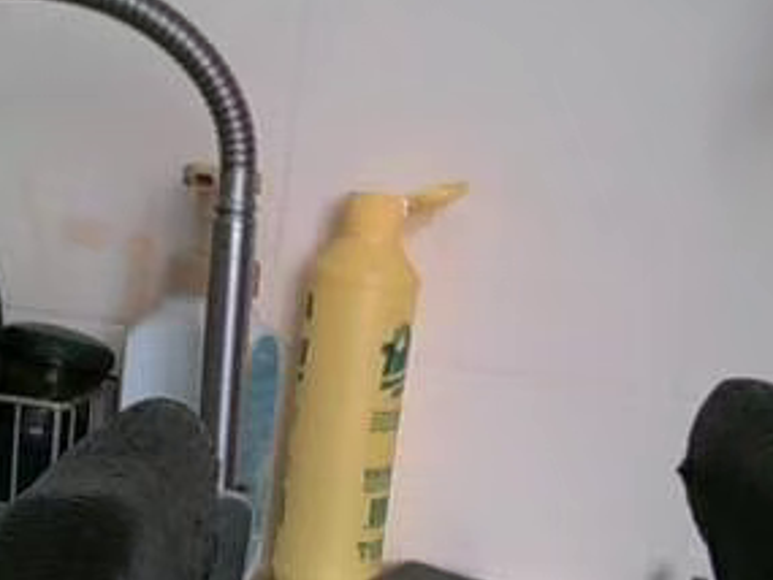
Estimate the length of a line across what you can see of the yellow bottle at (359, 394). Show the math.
Physical size ≈ 5.3 cm
Edges: (289, 378), (403, 404)
Apparent size = √((403 - 289)² + (404 - 378)²) = 117 px
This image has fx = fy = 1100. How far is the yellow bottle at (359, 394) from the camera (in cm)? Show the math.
Depth = focal length · physical size / apparent size = 1100 · 5.3 / 117 = 49.8 cm
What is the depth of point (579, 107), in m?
0.51
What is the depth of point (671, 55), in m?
0.51
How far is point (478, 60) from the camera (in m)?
0.52
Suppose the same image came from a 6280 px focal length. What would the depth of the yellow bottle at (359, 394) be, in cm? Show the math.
Depth = focal length · physical size / apparent size = 6280 · 5.3 / 117 = 284.5 cm
